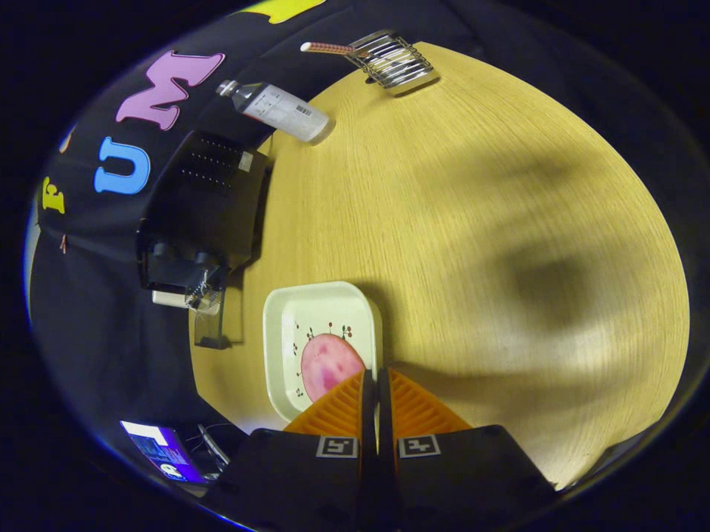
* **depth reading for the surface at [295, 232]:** 0.30 metres
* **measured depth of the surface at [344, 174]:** 0.26 metres
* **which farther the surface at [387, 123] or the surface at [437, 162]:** the surface at [387, 123]
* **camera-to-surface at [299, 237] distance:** 0.29 metres
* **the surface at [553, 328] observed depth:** 0.10 metres
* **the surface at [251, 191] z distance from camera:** 0.36 metres
